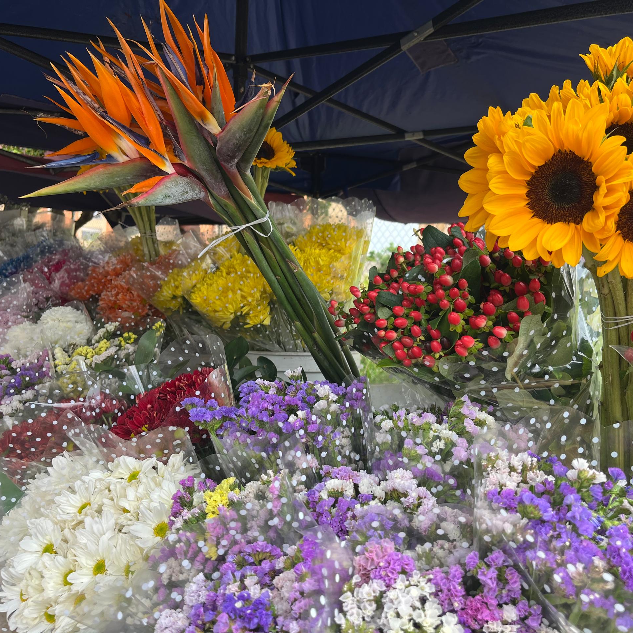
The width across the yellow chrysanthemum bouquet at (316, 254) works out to 261 millimetres.
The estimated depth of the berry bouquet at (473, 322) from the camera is 586 millimetres.
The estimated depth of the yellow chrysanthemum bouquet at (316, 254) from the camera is 1035 millimetres.
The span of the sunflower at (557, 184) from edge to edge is 128 millimetres.
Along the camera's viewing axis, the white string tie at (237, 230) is 710 millimetres out.
